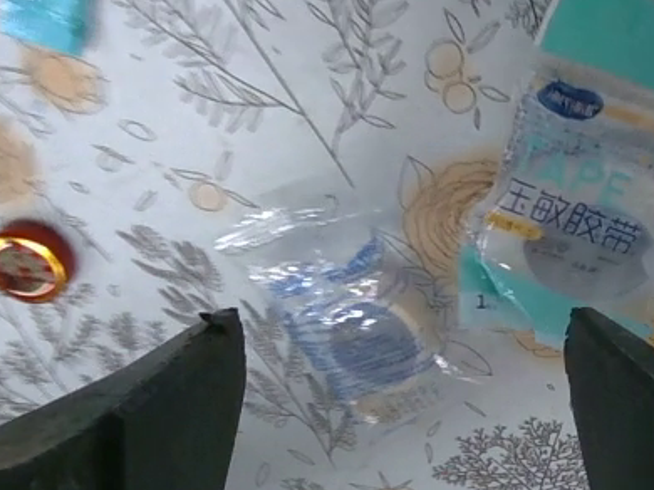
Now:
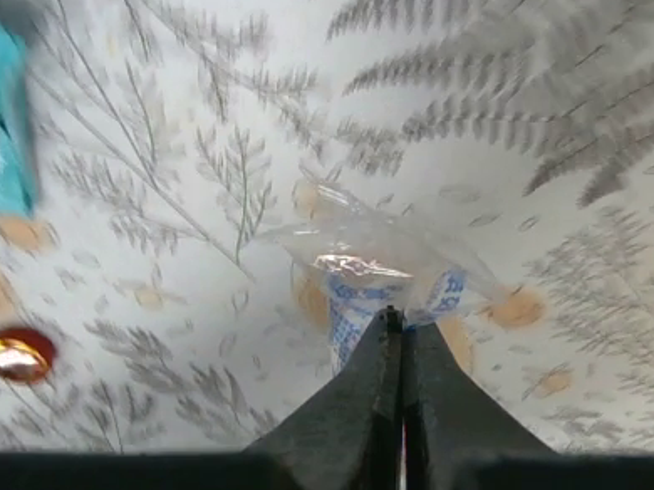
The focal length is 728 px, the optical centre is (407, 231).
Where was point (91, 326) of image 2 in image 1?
[126, 231]
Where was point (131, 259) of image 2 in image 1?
[196, 134]
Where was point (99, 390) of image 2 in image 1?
[120, 326]
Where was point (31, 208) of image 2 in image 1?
[77, 44]
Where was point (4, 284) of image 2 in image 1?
[23, 156]
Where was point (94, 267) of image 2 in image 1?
[146, 142]
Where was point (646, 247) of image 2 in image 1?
out of view
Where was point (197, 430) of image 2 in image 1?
hidden
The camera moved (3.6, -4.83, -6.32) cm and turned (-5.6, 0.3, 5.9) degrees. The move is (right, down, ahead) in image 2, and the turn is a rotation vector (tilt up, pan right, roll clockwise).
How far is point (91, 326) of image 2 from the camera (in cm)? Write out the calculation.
Match in image 1: (126, 231)
Lens distortion: small
Corrected for the turn = (126, 231) rotated by (5.6, -0.3, -5.9) degrees = (119, 189)
Disparity in y = 189 - 326 = -137 px
Pixels from centre = 189 - 231 = -42 px
Depth = (focal length · move down - pixels from centre · move ahead) / disparity = (728 · (-4.83) - (-42) · (-6.32)) / (-137) = (-3516.24 - 265.44) / (-137) = -3781.68 / (-137) = 27.6 cm
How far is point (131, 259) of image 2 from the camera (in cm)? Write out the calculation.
Match in image 1: (196, 134)
Lens distortion: small
Corrected for the turn = (196, 134) rotated by (5.6, -0.3, -5.9) degrees = (176, 83)
Disparity in y = 83 - 259 = -176 px
Pixels from centre = 83 - 231 = -148 px
Depth = (focal length · move down - pixels from centre · move ahead) / disparity = (728 · (-4.83) - (-148) · (-6.32)) / (-176) = (-3516.24 - 935.36) / (-176) = -4451.6 / (-176) = 25.3 cm
